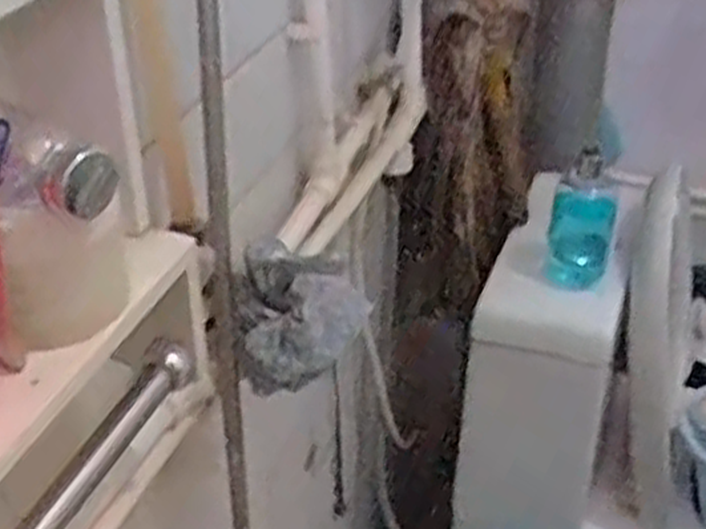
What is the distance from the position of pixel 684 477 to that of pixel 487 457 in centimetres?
23.7

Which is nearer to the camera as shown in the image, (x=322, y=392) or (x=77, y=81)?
(x=77, y=81)

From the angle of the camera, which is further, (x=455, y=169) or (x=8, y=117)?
(x=455, y=169)

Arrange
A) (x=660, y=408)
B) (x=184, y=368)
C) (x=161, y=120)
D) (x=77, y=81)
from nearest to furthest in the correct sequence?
(x=77, y=81), (x=184, y=368), (x=161, y=120), (x=660, y=408)

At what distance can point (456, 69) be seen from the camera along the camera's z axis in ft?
3.706

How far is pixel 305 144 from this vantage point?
899 mm

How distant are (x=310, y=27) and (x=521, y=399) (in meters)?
0.585

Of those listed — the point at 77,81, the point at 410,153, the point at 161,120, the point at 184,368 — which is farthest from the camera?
the point at 410,153

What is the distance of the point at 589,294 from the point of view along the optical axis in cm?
119.3

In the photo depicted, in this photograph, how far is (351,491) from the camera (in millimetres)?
1339

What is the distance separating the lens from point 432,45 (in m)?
1.102

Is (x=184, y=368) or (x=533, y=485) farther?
(x=533, y=485)

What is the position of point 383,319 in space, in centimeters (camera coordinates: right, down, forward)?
(3.8, 6.9, 122.8)

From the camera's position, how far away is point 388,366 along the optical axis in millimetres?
1255

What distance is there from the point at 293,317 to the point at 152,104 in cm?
16.5

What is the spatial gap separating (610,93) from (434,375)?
31.41 inches

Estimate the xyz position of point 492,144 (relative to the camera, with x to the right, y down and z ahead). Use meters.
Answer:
(0.170, -0.147, 1.210)

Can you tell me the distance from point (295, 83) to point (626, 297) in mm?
578

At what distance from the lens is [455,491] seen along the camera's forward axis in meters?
1.308

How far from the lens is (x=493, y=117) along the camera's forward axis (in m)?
1.213

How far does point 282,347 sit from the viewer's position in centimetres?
64.2

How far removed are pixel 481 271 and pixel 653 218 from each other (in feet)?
0.683

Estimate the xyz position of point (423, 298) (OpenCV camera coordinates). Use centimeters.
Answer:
(8.6, 4.1, 120.7)
